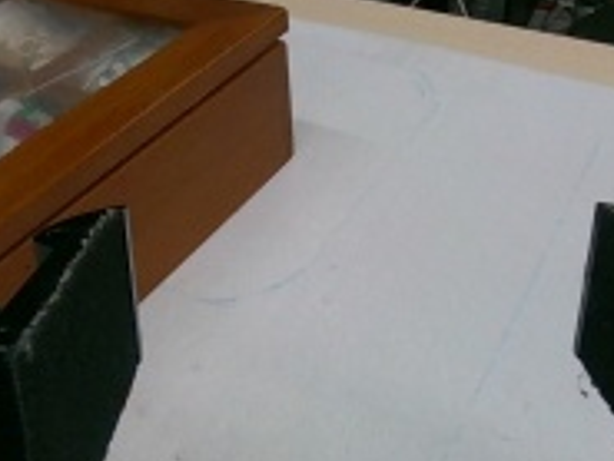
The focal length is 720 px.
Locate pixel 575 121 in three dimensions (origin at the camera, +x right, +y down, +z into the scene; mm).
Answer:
(116, -47, 319)

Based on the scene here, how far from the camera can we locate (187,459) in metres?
0.197

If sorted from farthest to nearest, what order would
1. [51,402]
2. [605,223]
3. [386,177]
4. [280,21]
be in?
1. [386,177]
2. [280,21]
3. [605,223]
4. [51,402]

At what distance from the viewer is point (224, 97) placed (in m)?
0.253

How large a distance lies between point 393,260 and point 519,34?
22.6 centimetres

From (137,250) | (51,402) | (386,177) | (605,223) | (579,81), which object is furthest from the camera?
(579,81)

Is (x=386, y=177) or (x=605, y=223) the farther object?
(x=386, y=177)

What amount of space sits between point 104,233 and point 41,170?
113mm

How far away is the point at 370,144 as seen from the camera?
313 mm

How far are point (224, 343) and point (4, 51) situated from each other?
14.6 cm

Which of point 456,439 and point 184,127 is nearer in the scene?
point 456,439

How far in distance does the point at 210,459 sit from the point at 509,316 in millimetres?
106

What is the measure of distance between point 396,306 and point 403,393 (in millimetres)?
36

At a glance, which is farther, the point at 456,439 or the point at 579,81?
the point at 579,81

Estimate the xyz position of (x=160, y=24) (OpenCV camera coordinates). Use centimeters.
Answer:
(-5.6, -7.8, 28.3)

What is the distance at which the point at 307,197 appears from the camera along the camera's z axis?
28.7 centimetres

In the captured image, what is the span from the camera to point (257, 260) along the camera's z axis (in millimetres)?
260

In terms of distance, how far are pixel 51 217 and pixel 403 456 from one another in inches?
4.64

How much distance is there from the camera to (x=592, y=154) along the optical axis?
0.299 metres

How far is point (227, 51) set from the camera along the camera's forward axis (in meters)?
0.249

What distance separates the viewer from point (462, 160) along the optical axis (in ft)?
0.984

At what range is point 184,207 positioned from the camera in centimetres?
25.1

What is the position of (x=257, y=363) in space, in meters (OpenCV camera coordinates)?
(-0.016, 0.042, 0.223)
